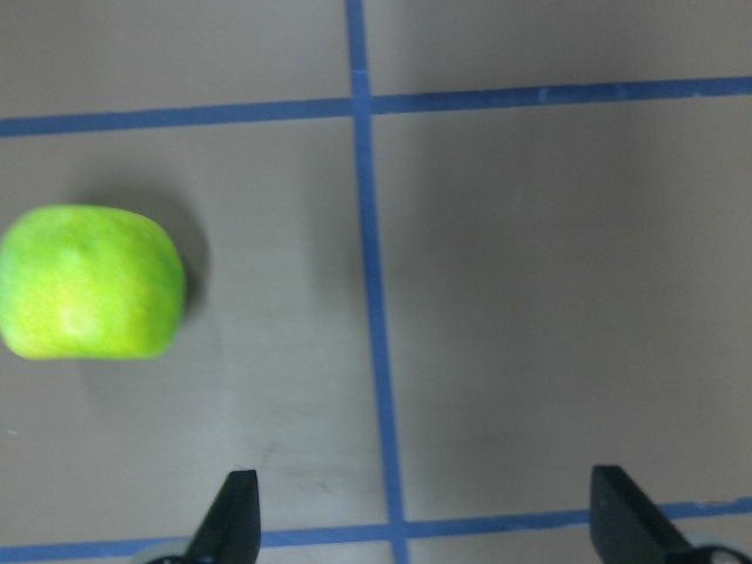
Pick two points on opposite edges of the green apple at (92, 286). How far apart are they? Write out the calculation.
Real span ≈ 6.7 cm
Edges: (92, 206), (92, 356)
Span in pixels = 356 − 206 = 150 px
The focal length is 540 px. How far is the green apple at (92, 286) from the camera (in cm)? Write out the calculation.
Depth = focal length × real span / span in pixels = 540 × 6.7 / 150 = 24.1 cm
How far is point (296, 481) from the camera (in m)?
0.311
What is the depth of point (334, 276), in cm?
30.1
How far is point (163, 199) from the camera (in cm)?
29.6
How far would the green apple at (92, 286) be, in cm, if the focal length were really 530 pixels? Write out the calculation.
Depth = focal length × real span / span in pixels = 530 × 6.7 / 150 = 23.7 cm
